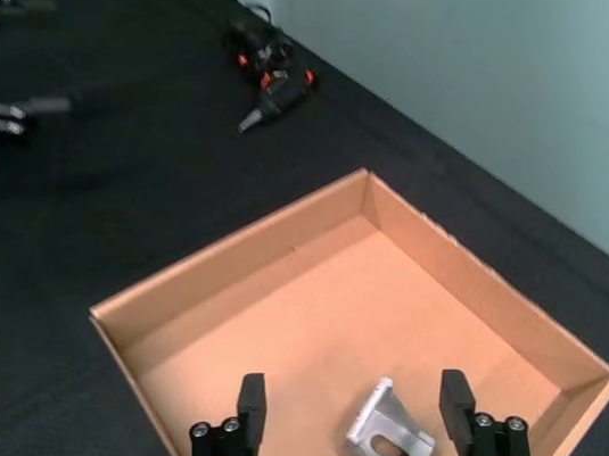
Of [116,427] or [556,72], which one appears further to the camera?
[556,72]

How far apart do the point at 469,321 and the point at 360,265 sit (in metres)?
0.08

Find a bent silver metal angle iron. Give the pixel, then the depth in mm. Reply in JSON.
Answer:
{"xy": [388, 446], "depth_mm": 235}

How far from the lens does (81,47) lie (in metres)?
0.48

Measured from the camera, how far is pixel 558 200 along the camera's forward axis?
0.65m

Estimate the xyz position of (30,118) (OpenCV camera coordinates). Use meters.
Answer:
(-0.154, -0.061, 0.255)

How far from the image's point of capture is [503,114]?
0.66 meters

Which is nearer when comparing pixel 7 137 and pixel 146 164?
pixel 7 137

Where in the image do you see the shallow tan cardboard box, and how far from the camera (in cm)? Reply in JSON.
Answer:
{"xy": [229, 253], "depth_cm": 27.6}

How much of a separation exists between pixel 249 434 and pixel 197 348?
0.14m

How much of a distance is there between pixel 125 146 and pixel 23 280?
142 mm

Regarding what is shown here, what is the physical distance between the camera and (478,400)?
256mm

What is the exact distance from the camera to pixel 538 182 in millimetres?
665

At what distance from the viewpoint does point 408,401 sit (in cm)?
25.2

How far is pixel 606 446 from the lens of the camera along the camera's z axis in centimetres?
24.5

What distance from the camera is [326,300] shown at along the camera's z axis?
29.4 cm

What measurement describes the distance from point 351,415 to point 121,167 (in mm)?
261

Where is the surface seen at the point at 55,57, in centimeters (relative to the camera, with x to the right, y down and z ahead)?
(-25.6, -17.6, 46.6)

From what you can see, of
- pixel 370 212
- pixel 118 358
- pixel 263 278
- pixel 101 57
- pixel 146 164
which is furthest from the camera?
pixel 101 57
